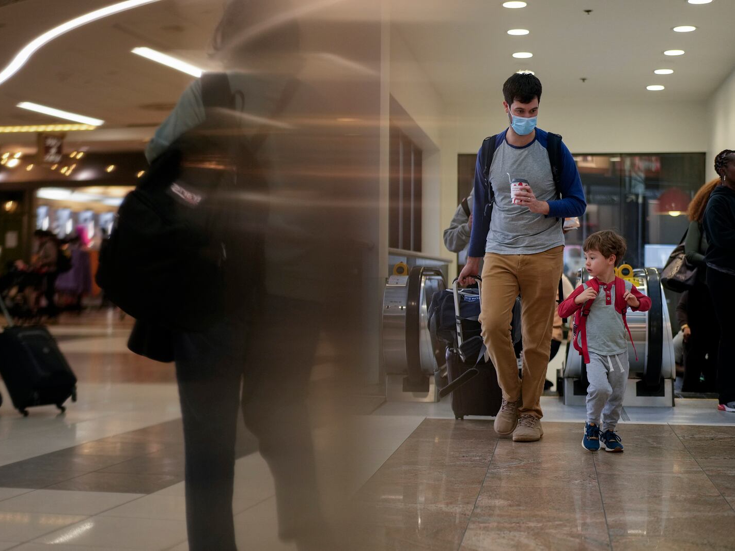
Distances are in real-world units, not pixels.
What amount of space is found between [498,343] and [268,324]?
278 cm

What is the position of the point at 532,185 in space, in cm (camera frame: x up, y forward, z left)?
(39, 361, -71)

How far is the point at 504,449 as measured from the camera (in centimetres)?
347

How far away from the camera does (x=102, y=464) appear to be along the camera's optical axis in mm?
1036

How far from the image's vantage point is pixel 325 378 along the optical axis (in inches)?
38.1

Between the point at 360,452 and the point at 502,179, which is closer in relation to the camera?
the point at 360,452

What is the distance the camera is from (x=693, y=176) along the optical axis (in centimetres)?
1180

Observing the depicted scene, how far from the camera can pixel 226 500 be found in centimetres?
93

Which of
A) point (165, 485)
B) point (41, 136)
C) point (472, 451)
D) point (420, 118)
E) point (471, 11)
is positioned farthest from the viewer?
point (420, 118)

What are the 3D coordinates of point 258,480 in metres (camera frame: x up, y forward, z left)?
(-0.24, 0.97, 0.13)

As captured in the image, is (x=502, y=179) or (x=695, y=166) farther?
(x=695, y=166)

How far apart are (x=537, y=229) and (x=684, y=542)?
5.68ft

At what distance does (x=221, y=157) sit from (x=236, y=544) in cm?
45

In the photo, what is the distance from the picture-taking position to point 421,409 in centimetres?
477

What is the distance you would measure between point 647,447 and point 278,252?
3078 millimetres

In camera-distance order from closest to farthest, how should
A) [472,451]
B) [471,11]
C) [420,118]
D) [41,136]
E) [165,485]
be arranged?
1. [41,136]
2. [165,485]
3. [472,451]
4. [471,11]
5. [420,118]

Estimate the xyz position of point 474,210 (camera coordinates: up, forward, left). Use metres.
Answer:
(0.29, 3.81, -0.49)

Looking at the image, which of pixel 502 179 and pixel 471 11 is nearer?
pixel 502 179

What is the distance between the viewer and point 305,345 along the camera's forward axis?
946 mm

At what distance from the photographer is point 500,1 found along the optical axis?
749 cm

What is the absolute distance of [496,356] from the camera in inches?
142

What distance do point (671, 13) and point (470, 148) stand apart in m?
4.74

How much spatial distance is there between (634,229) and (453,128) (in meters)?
3.00
